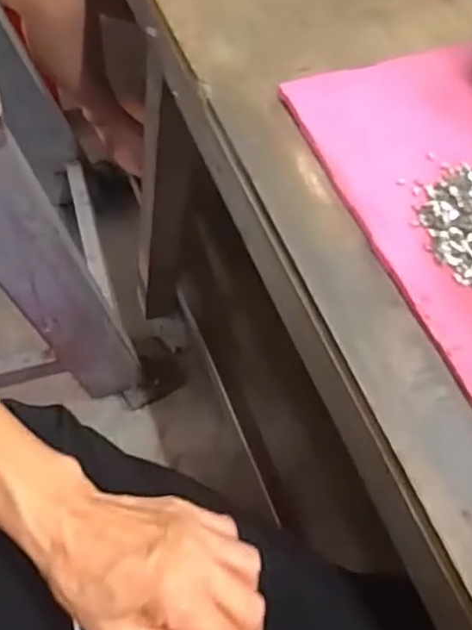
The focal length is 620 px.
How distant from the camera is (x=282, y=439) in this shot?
3.952 feet

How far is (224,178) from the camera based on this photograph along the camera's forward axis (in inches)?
20.66

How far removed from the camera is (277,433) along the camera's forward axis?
120.7 cm

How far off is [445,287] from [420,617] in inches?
10.86

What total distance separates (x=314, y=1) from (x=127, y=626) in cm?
51.9

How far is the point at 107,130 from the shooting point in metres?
1.09

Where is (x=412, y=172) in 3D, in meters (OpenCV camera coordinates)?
(0.135, -0.111, 0.472)

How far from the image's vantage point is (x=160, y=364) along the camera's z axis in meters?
1.10

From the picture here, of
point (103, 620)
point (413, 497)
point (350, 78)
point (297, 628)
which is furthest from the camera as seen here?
point (297, 628)

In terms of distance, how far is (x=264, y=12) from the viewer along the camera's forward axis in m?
0.54

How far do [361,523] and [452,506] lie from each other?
78.9 cm

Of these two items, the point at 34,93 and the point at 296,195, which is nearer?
the point at 296,195

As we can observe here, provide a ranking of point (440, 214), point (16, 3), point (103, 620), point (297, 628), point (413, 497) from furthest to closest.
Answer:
point (16, 3) → point (297, 628) → point (440, 214) → point (413, 497) → point (103, 620)

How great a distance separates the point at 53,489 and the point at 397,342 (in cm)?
23.3

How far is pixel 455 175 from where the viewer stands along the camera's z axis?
477mm

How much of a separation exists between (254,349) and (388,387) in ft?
2.61

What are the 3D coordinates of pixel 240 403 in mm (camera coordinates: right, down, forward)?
(6, 156, 1222)

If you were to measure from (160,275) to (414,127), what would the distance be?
1.910 feet

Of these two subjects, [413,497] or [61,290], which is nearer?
[413,497]

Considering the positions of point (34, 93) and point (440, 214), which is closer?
point (440, 214)

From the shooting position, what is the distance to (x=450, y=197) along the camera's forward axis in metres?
0.46

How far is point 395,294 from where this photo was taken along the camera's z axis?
1.451ft

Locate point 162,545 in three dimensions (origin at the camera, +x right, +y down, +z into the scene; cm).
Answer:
(-4.0, 11.8, 35.6)
